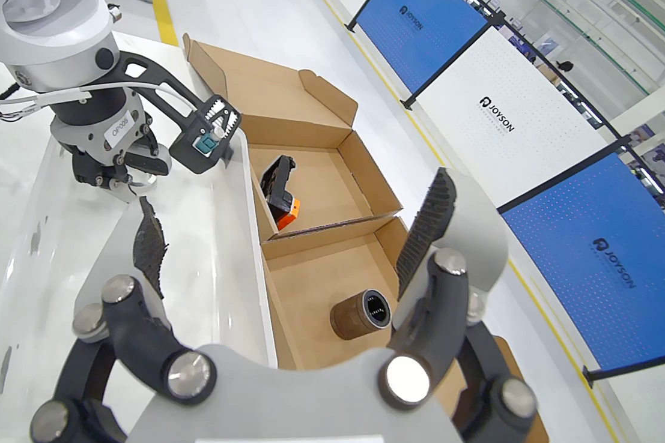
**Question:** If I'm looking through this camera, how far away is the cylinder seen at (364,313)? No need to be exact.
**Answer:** The cylinder seen at (364,313) sits about 36 cm away.

